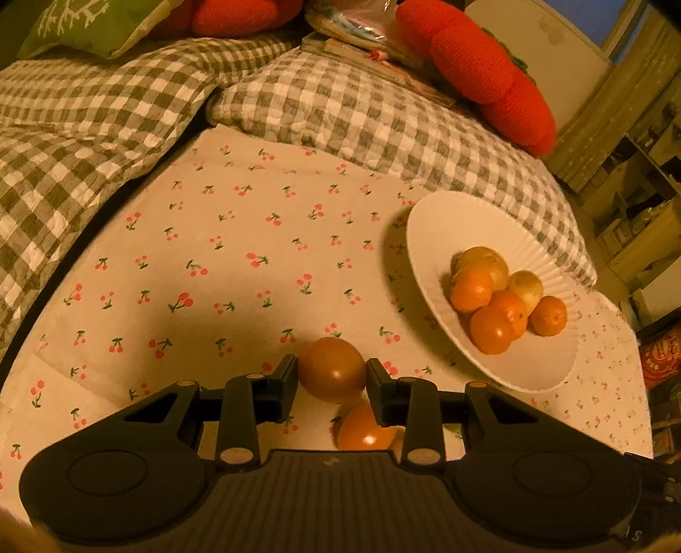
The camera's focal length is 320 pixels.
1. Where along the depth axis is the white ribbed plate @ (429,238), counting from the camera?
258 mm
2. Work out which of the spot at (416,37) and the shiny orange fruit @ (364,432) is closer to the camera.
the shiny orange fruit @ (364,432)
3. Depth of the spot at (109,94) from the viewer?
214 mm
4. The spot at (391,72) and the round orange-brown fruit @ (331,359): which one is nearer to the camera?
the round orange-brown fruit @ (331,359)
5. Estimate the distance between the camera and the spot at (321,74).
308 mm
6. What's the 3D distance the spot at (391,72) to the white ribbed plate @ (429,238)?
306 mm
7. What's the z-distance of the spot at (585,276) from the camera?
390 mm
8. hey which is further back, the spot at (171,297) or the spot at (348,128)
the spot at (348,128)
